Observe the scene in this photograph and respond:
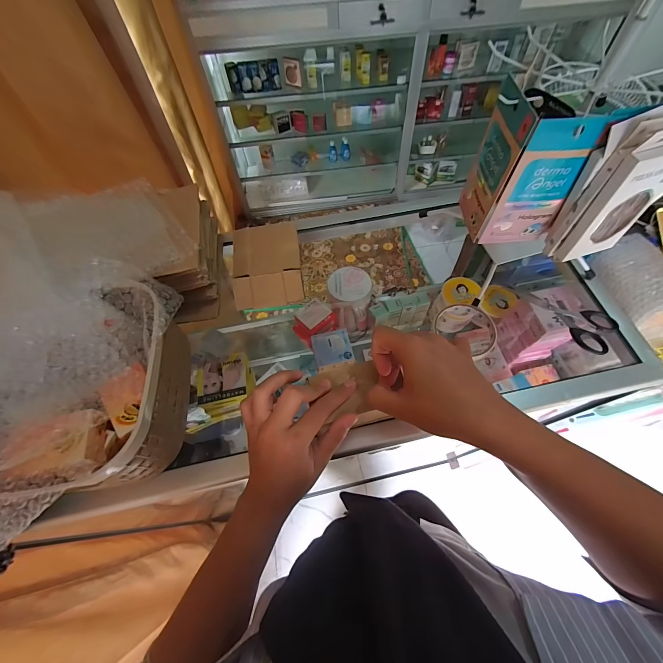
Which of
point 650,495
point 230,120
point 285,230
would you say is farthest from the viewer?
point 230,120

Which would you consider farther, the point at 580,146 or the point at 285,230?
the point at 285,230

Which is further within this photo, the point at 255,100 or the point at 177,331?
the point at 255,100

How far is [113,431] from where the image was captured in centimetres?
33.3

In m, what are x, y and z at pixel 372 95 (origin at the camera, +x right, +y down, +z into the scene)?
(0.206, -1.143, 1.538)

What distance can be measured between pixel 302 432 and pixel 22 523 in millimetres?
242

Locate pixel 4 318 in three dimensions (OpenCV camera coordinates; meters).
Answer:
(-0.314, -0.011, 0.314)

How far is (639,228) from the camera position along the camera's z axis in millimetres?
820

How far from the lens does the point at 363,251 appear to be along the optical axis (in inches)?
72.13

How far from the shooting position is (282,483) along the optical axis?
28.0 centimetres

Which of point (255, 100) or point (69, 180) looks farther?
point (255, 100)

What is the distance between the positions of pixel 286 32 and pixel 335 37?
0.646ft

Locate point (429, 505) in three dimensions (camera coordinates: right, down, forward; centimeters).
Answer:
(25.9, 45.7, 77.6)

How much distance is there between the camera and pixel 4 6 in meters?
0.467

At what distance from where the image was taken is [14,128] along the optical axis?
515 mm

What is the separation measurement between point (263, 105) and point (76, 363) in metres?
1.645

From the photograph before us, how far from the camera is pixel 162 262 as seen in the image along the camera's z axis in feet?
1.263

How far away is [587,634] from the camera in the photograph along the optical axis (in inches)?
6.63

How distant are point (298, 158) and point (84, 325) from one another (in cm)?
164.3

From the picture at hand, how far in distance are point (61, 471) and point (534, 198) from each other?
1.713 feet

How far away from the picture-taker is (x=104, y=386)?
326mm

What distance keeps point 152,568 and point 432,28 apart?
80.89 inches

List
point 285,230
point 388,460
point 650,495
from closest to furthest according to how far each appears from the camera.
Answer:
point 650,495, point 285,230, point 388,460
